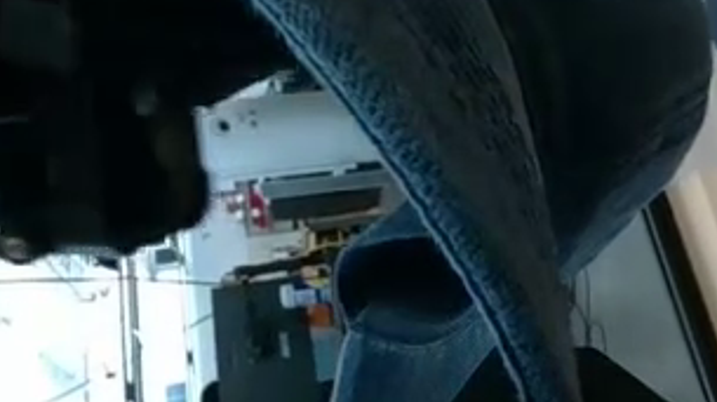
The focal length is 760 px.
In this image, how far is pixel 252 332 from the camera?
3.30 m

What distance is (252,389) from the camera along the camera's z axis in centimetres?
322.9

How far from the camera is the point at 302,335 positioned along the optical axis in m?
3.29

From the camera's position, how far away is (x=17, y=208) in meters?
0.19

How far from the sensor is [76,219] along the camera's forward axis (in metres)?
0.20

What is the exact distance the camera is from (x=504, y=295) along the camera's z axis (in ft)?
0.25

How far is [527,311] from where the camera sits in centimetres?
7.7

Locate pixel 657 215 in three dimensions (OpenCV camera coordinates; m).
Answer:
(0.241, 0.011, 0.586)

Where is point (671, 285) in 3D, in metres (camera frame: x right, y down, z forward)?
(0.245, 0.066, 0.566)

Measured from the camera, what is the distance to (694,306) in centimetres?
55.0

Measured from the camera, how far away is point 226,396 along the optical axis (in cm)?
322.4
